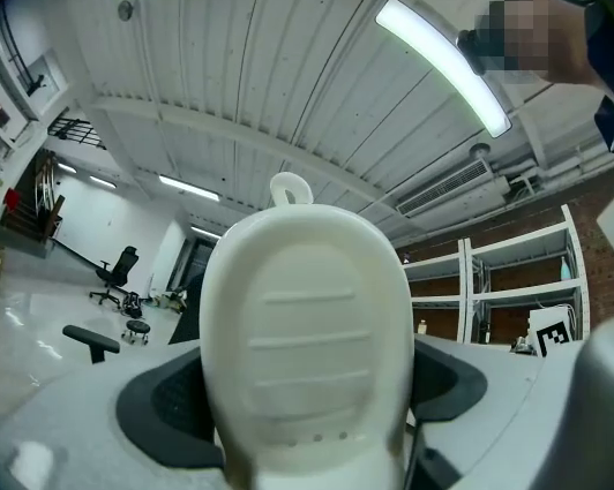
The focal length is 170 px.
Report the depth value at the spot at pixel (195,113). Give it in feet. 5.2
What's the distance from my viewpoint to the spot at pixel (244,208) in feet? 11.7
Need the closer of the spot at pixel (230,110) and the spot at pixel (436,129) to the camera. spot at pixel (436,129)
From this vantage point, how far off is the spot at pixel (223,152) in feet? 7.3
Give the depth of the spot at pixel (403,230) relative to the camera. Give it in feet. 10.0
